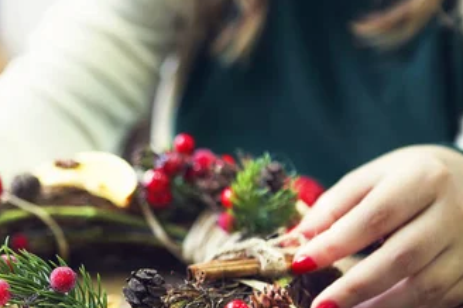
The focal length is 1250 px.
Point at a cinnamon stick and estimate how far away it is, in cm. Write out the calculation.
Position in the image: (230, 269)
Edges: (188, 273), (291, 263)
Size in the image = sqrt((291 - 188)^2 + (273 - 263)^2) = 103 px
Physical size: about 6.7 cm
Distance from the camera = focal length * physical size / size in the image = 1250 * 6.7 / 103 = 81.3 cm
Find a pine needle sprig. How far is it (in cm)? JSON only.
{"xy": [38, 286], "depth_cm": 75.1}
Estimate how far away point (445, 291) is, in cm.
81.4
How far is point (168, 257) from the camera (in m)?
0.946
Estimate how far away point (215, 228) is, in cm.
90.4
